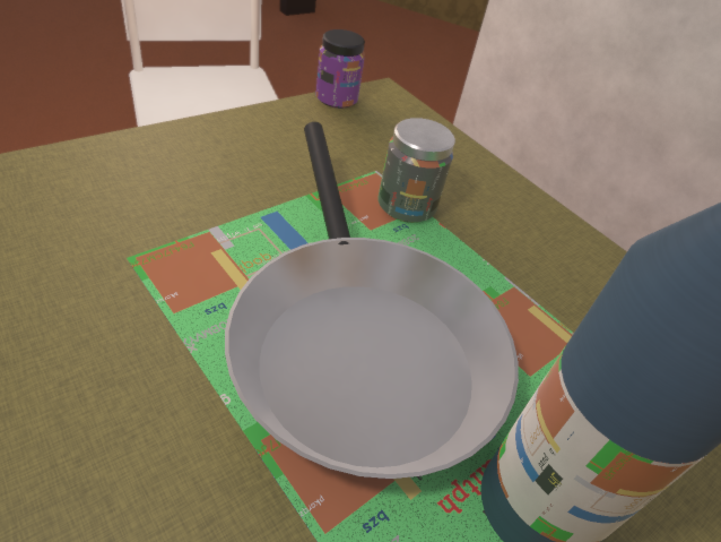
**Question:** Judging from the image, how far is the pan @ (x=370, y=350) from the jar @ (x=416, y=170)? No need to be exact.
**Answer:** Close to 0.20 m.

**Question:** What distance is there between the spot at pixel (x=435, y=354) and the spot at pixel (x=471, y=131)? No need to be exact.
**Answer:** Roughly 0.69 m in a straight line.

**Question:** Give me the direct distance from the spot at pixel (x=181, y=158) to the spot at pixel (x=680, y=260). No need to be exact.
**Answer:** It's about 0.57 m.

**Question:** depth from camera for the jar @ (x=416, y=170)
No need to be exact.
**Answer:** 0.57 m or so.

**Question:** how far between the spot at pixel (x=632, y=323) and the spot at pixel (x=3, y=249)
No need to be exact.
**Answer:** Around 0.54 m.

